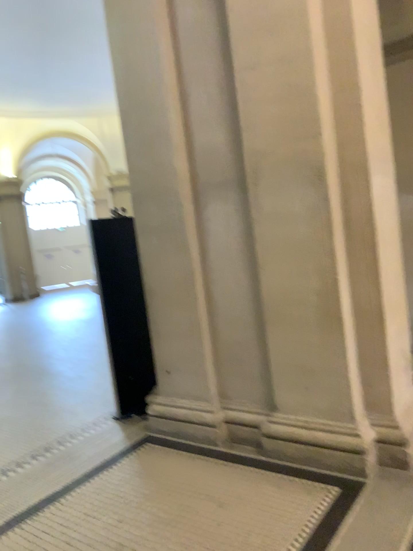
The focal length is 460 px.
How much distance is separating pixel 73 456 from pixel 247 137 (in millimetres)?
2649

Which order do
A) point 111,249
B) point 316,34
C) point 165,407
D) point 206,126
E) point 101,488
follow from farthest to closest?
point 111,249 → point 165,407 → point 206,126 → point 101,488 → point 316,34

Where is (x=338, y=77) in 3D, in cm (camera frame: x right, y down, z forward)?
(76, -115, 267)

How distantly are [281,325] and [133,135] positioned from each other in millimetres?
1795

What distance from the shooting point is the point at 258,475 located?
9.39ft

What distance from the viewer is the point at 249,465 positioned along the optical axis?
9.89 ft

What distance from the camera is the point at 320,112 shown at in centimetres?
264

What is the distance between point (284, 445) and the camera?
2.98 meters

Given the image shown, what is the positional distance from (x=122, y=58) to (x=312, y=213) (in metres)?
1.92

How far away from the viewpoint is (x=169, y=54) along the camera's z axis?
3.24 meters

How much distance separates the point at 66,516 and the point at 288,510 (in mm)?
1286

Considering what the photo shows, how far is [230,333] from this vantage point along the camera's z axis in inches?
131

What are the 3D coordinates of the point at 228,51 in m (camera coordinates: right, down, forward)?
(0.14, -1.47, 3.02)

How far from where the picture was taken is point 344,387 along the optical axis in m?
2.77

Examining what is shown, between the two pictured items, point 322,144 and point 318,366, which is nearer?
point 322,144

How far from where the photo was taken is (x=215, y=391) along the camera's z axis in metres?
3.46

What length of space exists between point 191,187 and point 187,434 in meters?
1.85

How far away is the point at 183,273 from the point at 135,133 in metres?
1.12

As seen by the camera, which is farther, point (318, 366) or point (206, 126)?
point (206, 126)

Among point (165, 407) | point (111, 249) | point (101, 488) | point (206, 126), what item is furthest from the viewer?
point (111, 249)

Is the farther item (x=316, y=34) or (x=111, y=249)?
(x=111, y=249)

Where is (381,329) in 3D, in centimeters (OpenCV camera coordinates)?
(105, 34, 277)

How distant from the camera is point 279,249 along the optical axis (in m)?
2.90
